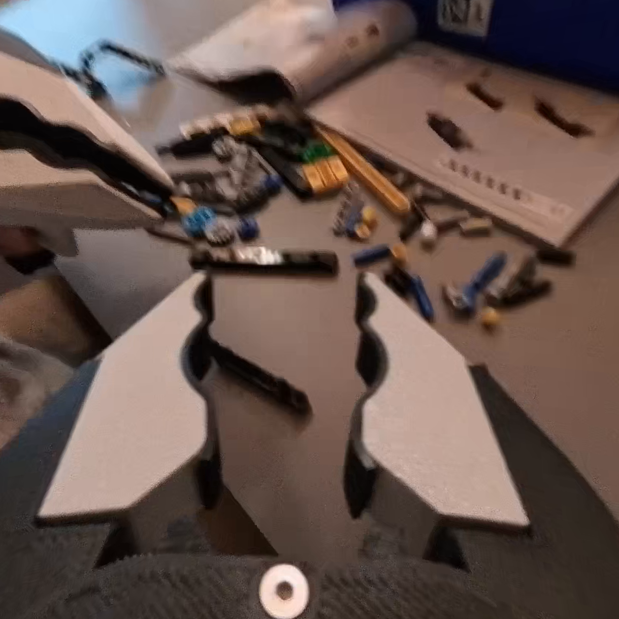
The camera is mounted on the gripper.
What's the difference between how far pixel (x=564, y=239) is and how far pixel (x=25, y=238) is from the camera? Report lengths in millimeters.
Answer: 45 millimeters
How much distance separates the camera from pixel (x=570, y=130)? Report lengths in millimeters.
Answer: 256 millimeters
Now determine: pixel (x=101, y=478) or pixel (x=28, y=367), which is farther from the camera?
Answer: Pixel (x=28, y=367)
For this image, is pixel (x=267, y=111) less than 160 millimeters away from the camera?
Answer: Nope
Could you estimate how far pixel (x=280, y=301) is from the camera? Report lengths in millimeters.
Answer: 221 millimeters
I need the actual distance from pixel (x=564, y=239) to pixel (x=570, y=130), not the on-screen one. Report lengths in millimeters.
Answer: 84 millimeters
